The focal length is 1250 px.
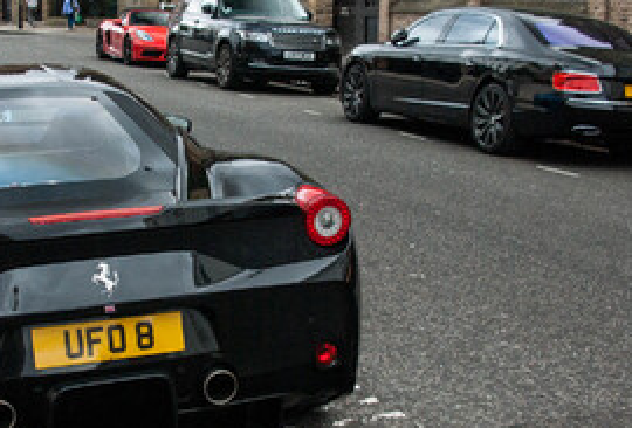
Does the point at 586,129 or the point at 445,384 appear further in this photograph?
the point at 586,129

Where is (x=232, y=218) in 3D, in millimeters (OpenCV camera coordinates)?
(-268, 15, 4021)

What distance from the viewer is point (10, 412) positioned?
3706mm

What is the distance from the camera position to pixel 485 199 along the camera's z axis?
1048 cm

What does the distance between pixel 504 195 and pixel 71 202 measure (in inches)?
281

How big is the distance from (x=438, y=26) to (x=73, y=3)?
131 ft

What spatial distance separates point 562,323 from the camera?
21.2 feet

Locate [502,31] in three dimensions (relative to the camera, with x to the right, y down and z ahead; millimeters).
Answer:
(2034, -2012, 14005)

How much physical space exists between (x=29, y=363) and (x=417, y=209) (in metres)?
6.42

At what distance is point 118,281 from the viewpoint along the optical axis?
3.78 metres

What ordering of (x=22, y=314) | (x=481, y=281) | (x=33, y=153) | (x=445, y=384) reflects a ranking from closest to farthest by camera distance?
(x=22, y=314), (x=33, y=153), (x=445, y=384), (x=481, y=281)

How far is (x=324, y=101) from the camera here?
2019cm

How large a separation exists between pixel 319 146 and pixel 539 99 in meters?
2.39

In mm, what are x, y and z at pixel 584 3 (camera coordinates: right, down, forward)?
(4455, -3528, 21413)

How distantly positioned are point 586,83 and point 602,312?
21.6 feet

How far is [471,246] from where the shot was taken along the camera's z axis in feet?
27.6

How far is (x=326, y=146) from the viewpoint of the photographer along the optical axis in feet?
45.3

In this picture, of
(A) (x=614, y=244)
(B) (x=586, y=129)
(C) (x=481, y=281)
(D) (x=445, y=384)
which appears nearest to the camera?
(D) (x=445, y=384)

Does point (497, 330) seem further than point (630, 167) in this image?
No

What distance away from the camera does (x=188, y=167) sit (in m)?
4.56

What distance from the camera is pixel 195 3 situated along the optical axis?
78.0 feet

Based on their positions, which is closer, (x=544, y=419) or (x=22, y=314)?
(x=22, y=314)

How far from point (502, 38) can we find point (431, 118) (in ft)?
4.52
